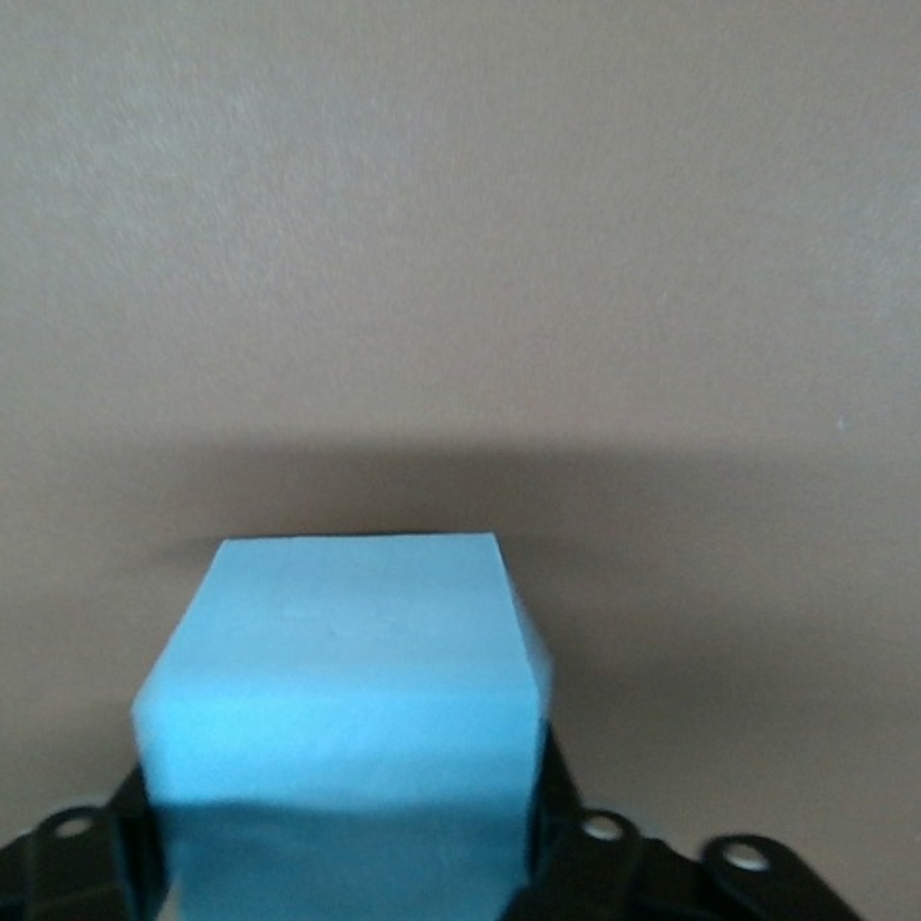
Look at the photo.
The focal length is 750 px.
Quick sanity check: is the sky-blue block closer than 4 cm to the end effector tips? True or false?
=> false
